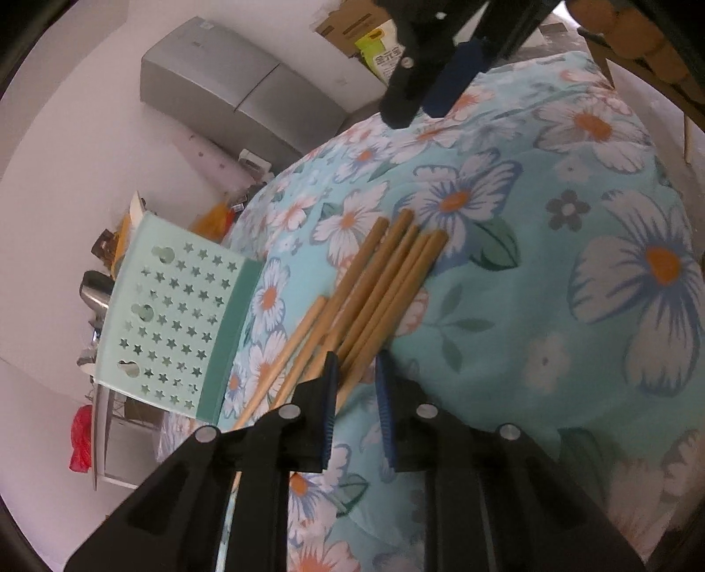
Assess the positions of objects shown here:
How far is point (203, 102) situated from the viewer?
4.135 ft

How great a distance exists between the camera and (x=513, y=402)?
2.65 inches

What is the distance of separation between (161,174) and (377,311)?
7.392ft

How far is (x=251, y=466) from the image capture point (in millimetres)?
55

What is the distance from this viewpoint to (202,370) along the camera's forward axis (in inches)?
8.89

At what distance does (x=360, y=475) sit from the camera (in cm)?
9.3

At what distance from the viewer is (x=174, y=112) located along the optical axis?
1.37 meters

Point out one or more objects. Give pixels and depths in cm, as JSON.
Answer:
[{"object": "mint green star-holed utensil basket", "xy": [176, 325], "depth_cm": 21.6}, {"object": "floral tablecloth", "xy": [550, 273], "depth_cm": 7.2}, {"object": "grey refrigerator", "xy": [247, 97], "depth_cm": 131.6}]

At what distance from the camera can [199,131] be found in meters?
1.58

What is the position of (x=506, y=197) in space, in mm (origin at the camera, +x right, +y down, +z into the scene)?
(66, -43, 98)

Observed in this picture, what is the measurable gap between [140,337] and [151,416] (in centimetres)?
166.1

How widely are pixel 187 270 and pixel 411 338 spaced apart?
21.8 centimetres

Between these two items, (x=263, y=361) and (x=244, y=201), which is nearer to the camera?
(x=263, y=361)

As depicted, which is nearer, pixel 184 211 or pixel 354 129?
pixel 354 129

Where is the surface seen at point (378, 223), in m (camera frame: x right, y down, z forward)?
(0.015, -0.040, 0.148)

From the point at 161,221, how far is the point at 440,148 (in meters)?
0.25

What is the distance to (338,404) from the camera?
0.12 m
